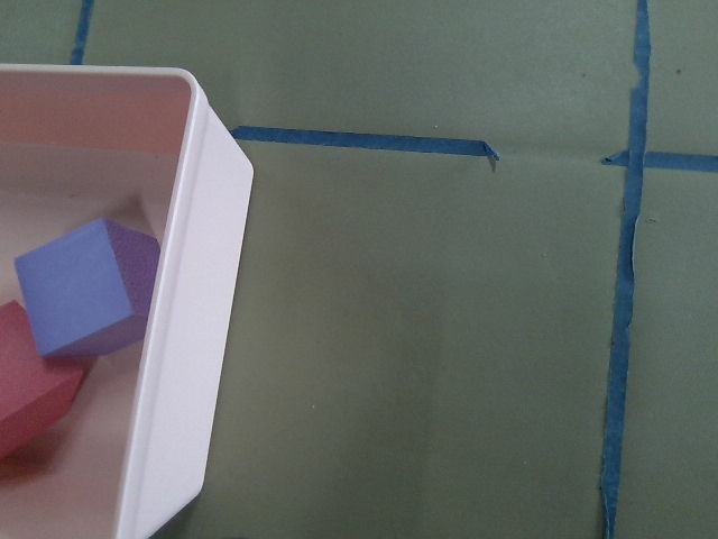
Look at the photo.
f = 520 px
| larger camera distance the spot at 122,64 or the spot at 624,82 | spot at 122,64 |
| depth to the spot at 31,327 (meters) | 0.297 |
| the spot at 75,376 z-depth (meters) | 0.315 |
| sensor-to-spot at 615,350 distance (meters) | 0.306 |
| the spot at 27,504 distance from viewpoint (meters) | 0.296 |
